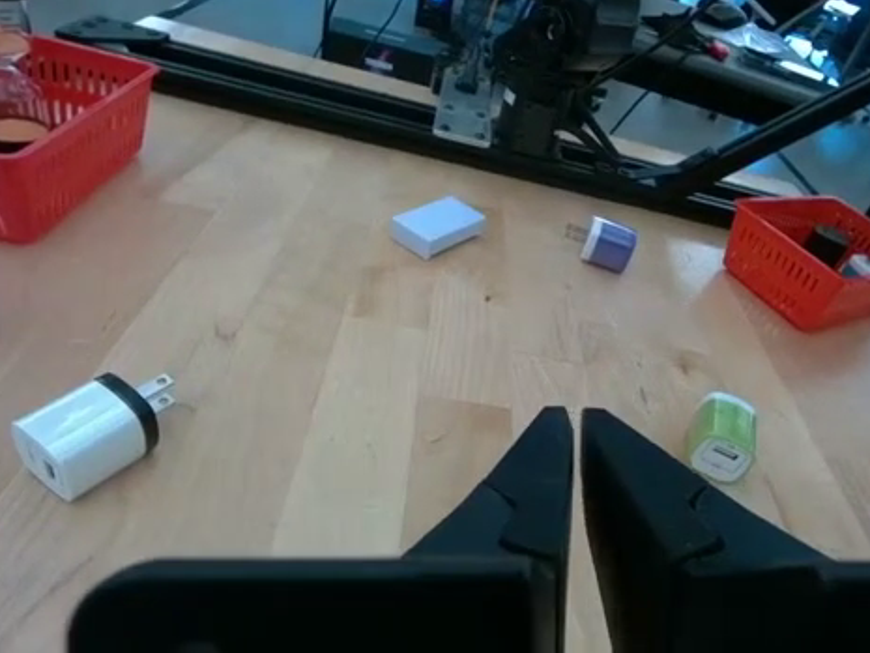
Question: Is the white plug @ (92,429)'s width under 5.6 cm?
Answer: Yes.

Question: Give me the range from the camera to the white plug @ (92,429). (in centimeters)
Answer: 20.8 cm from the camera.

